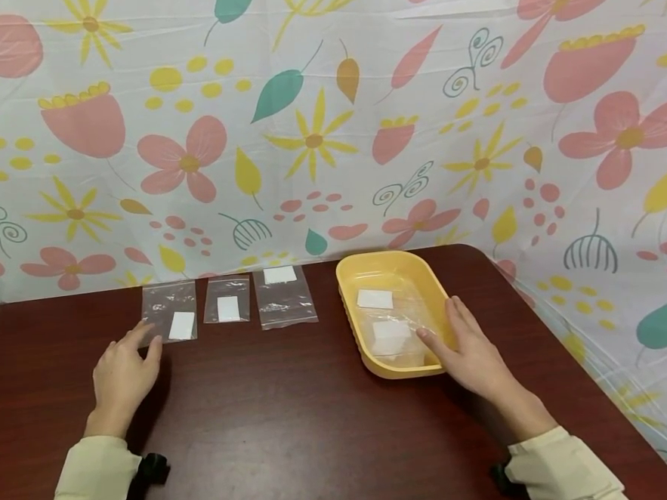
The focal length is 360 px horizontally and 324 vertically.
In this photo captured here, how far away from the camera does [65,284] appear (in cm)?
60.3

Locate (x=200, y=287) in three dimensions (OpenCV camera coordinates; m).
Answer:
(-0.258, 0.082, 0.670)

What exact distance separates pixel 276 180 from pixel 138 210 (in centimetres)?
21.8

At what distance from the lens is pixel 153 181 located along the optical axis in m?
0.478

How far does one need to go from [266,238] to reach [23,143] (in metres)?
0.385

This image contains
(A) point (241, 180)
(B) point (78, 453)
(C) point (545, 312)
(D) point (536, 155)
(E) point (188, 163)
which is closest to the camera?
(B) point (78, 453)

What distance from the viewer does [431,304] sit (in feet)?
2.116

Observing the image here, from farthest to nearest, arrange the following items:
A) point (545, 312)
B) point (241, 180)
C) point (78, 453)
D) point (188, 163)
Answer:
point (545, 312) > point (241, 180) > point (188, 163) > point (78, 453)

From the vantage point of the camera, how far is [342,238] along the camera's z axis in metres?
0.684

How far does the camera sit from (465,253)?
805 millimetres

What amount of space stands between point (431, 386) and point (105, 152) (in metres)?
0.586

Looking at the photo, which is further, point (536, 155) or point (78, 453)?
point (536, 155)

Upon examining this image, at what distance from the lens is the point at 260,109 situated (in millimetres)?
442

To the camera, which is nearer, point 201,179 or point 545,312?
point 201,179

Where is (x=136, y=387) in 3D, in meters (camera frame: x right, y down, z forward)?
(-0.254, 0.199, 0.428)

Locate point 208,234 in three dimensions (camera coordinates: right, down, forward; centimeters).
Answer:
(-21.5, -3.1, 59.4)

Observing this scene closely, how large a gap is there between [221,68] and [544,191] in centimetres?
55.2

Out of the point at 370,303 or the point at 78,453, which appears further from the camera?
the point at 370,303

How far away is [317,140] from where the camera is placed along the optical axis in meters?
0.487

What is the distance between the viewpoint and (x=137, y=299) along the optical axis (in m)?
0.627

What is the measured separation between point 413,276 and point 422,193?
166 mm

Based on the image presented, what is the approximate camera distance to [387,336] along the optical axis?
1.979ft

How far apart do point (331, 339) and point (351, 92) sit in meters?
0.416
